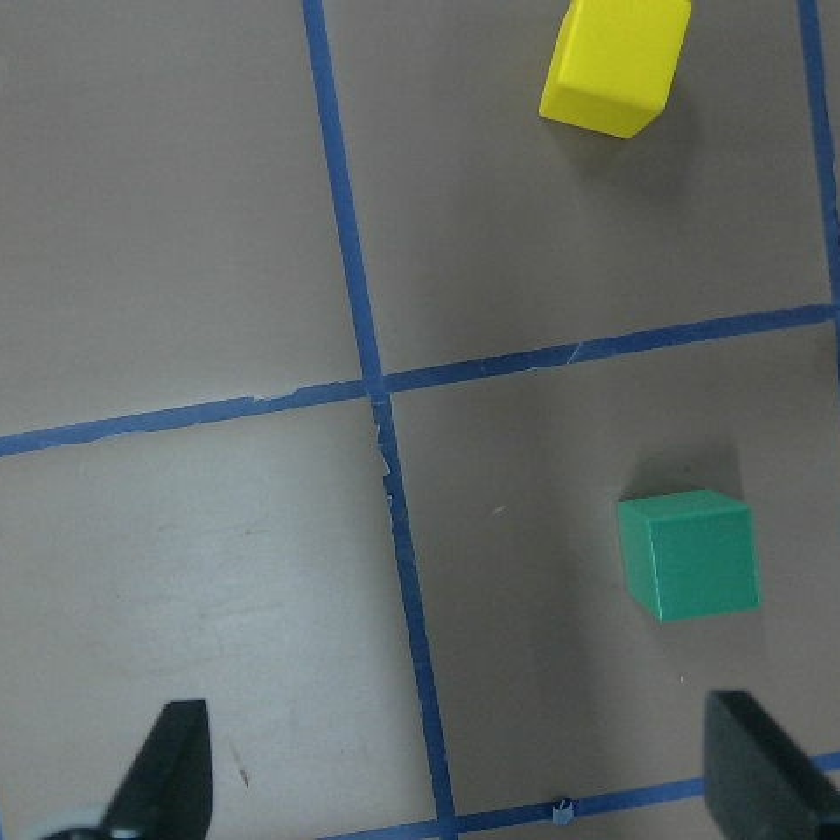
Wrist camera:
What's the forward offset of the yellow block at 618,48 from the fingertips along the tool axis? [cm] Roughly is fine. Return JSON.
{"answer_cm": 22}
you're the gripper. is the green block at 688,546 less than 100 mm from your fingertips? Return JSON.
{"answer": false}
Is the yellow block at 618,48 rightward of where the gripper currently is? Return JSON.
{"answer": true}
